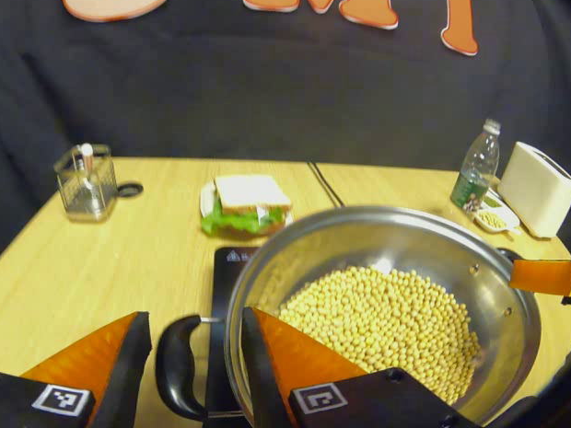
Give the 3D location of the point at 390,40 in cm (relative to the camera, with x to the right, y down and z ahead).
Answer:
(27.1, -40.2, 51.1)

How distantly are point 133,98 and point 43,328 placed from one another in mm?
548

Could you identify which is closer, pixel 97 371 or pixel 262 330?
pixel 97 371

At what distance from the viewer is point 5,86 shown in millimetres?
374

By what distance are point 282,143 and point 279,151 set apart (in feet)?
0.079

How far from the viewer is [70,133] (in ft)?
1.799

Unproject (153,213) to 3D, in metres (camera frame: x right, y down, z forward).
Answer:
(-0.206, 0.001, 0.429)

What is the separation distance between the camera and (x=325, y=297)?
24.6cm

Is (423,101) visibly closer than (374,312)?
No

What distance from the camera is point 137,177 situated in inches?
20.44

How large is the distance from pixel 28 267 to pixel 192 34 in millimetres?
561

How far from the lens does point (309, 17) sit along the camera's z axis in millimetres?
475

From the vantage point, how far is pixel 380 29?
49.7 cm

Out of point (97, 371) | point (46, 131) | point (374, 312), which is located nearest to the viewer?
point (97, 371)

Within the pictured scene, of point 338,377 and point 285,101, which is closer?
point 338,377

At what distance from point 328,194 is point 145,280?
38.2cm

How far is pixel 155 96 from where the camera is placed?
0.536 m

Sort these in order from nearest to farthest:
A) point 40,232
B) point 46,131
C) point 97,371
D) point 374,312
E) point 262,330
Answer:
point 97,371
point 262,330
point 374,312
point 40,232
point 46,131

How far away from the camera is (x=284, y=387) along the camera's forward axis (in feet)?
0.290

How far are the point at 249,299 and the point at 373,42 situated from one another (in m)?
0.619

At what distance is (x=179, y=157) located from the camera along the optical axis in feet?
2.111

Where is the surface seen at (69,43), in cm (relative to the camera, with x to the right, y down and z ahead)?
(-43.6, -42.9, 40.6)

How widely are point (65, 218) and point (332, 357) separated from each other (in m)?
0.447
